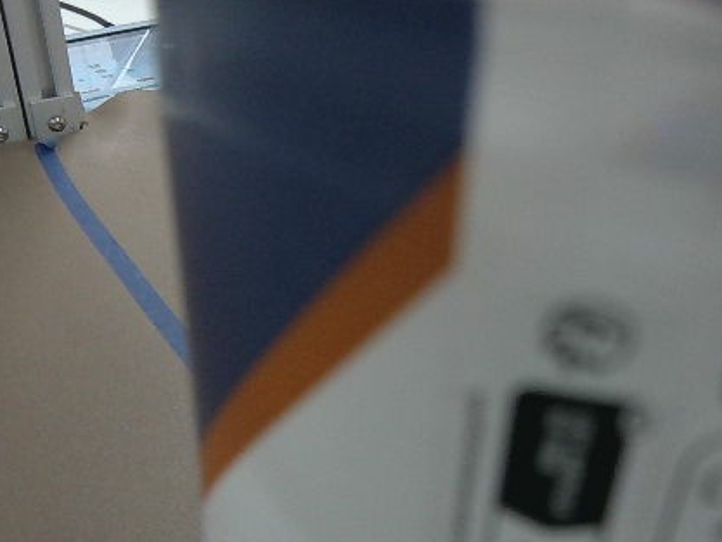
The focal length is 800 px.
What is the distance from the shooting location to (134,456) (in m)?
0.290

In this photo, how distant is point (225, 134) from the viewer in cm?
17.9

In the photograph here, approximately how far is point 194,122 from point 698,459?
0.432 ft

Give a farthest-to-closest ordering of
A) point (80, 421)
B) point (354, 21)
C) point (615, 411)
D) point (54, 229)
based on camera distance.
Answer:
point (54, 229) > point (80, 421) > point (354, 21) > point (615, 411)

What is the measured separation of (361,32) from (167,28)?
0.075 metres

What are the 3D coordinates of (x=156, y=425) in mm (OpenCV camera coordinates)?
(-75, 56, 303)

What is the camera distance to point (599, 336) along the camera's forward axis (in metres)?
0.130

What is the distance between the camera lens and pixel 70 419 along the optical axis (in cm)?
30.5

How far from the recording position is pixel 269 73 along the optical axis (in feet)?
0.545

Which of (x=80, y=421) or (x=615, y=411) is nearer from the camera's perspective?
(x=615, y=411)

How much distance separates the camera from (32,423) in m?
0.304

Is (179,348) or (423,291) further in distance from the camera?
(179,348)

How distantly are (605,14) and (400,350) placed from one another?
0.070m

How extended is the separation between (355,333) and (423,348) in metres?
0.014

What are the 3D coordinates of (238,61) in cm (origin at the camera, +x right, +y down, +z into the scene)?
(-2.7, -4.5, 17.4)

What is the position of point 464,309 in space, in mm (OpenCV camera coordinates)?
(18, 6, 136)

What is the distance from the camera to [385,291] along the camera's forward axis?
14.3 centimetres

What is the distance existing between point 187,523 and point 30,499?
54 mm

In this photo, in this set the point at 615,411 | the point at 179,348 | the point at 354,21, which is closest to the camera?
the point at 615,411

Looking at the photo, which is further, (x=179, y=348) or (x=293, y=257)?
(x=179, y=348)

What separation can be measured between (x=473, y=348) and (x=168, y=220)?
1.036 feet

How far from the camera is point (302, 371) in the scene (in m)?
0.155

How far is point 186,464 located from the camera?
0.941ft
